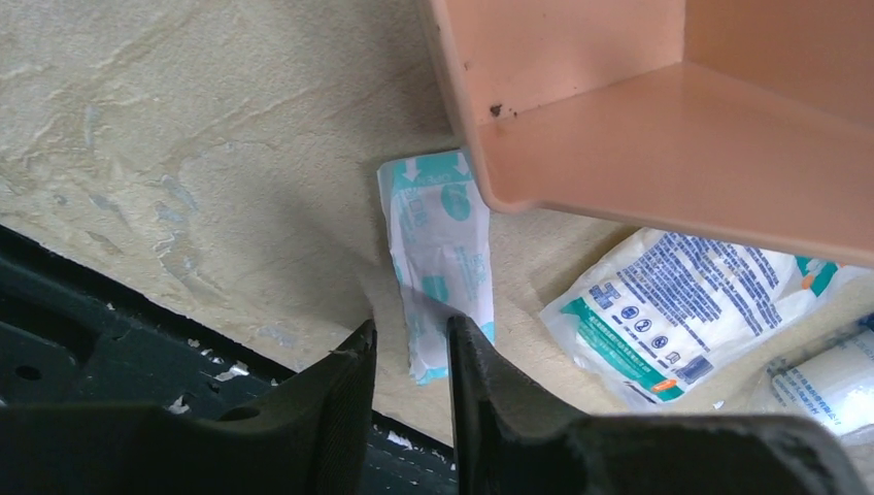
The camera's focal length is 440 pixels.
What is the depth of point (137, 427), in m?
0.034
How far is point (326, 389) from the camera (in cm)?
8.7
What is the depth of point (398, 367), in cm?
16.3
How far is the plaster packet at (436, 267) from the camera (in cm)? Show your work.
Physical size ≈ 2.9 cm
Edges: (395, 274), (489, 258)
Size in pixels = sqrt((489 - 395)^2 + (274 - 258)^2) = 95 px
Depth = focal length * physical size / size in pixels = 440 * 2.9 / 95 = 13.4 cm
